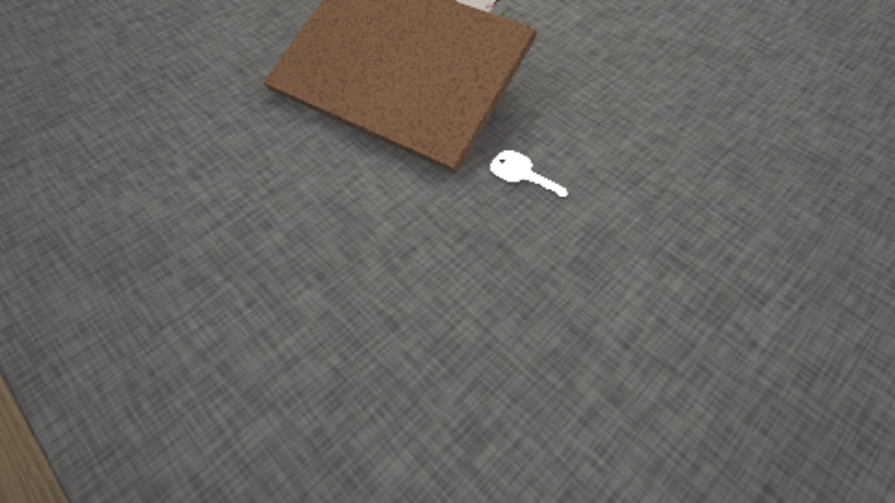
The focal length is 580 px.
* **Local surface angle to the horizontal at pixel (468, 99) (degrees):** 20
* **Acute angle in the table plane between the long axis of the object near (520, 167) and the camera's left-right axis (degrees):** 37
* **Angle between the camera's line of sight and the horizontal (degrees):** 57
